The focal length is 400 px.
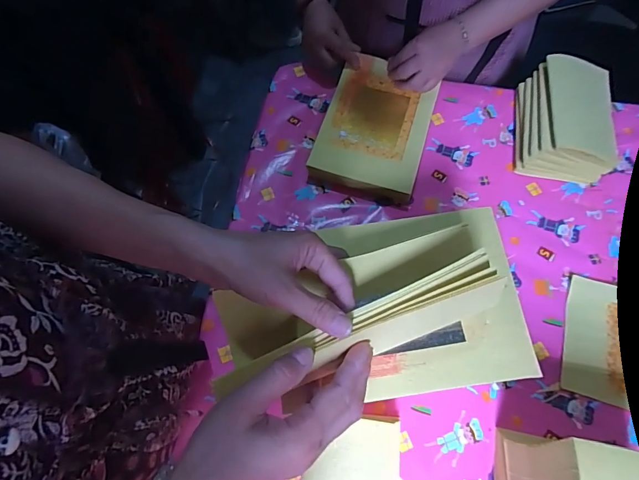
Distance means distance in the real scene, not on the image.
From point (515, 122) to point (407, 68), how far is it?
0.659ft

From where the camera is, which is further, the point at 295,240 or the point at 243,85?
the point at 243,85

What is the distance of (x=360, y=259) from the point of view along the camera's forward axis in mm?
335

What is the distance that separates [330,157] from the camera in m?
0.60

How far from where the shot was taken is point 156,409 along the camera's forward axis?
38.1 centimetres

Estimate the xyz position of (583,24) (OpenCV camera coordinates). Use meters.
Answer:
(0.742, -0.604, 1.116)

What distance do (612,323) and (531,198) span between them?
0.21m

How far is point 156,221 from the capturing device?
29.1 centimetres

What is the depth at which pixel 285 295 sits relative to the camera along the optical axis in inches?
11.18

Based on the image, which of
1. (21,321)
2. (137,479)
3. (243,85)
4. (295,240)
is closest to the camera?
(21,321)

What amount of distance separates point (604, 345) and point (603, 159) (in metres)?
0.26

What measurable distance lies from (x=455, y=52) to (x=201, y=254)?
19.93 inches

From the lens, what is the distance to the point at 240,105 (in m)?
1.63

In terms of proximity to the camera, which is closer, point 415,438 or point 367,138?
point 415,438

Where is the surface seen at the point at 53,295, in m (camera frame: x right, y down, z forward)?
(-0.175, 0.036, 0.262)

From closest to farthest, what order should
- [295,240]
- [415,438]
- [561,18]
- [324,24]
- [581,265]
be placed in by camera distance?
[295,240], [415,438], [581,265], [324,24], [561,18]

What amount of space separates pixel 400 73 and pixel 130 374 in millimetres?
542

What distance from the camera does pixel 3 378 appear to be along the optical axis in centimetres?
20.7

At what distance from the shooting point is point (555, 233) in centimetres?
59.3

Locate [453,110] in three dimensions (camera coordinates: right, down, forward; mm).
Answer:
(225, -216, 665)

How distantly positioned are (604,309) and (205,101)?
1535mm

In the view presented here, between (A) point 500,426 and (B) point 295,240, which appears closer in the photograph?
(B) point 295,240

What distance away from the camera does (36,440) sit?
0.23 meters
